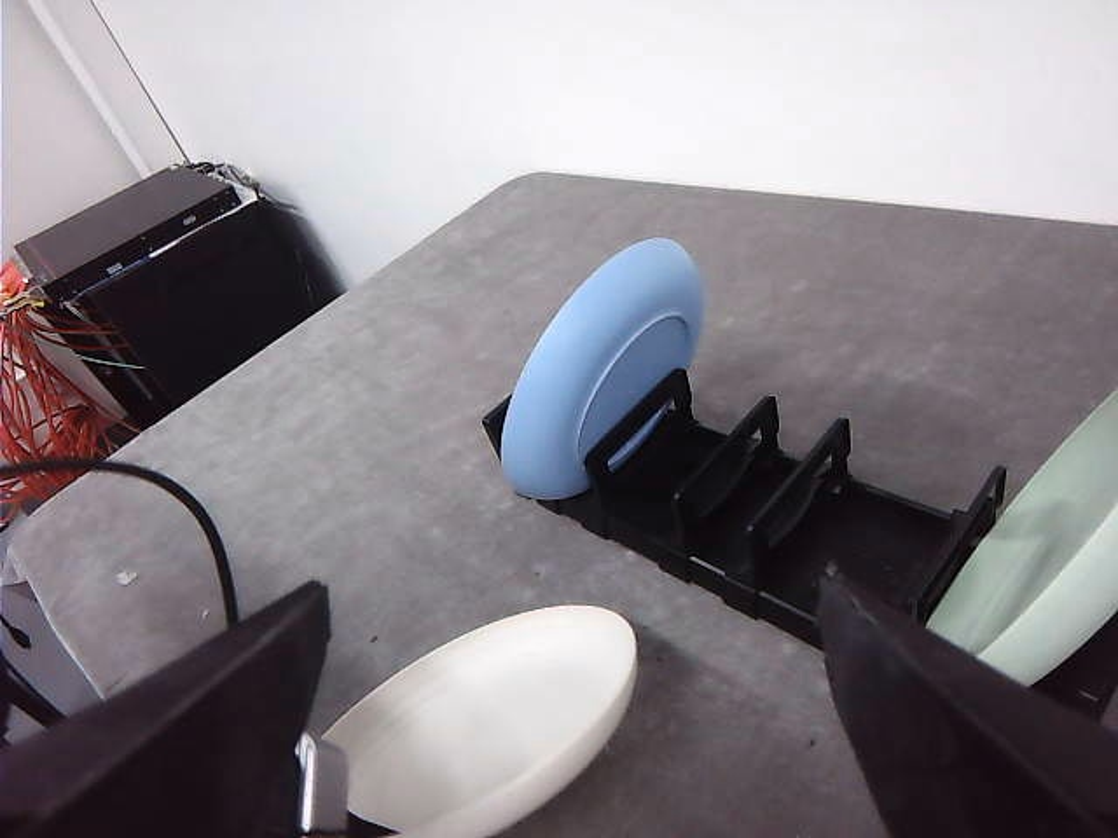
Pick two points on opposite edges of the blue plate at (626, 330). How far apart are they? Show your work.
Real size ≈ 18.6 cm
Opposite edges: (508, 479), (689, 257)
Size in the image = √((689 - 508)² + (479 - 257)²) = 286 px
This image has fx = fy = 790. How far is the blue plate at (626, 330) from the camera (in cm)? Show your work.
Depth = focal length · real size / size in the image = 790 · 18.6 / 286 = 51.4 cm
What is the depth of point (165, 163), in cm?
214.6
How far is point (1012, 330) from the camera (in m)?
0.607
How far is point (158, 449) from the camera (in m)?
0.837
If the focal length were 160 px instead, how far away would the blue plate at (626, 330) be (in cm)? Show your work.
Depth = focal length · real size / size in the image = 160 · 18.6 / 286 = 10.4 cm
